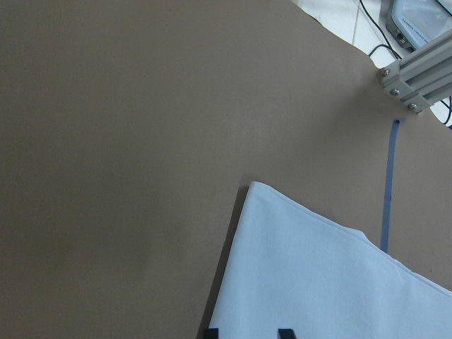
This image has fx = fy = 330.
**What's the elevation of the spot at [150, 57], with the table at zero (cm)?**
0.0

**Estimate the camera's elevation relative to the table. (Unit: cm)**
21.6

